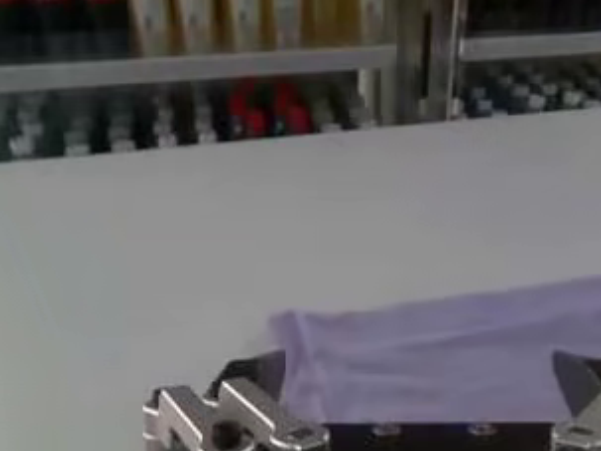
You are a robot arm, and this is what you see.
Comparing point (240,211) and point (393,302), the more distant object is point (240,211).
The vector from point (28,44) to point (32,346) has a length of 31in.
Of point (28,44) and point (32,346), the more remote from the camera is point (28,44).
In camera coordinates, point (106,287) has a depth of 17in.
Of point (540,308) and point (427,38), the camera is farther from point (427,38).
The actual distance between point (240,211) and point (540,308) is close to 9in.
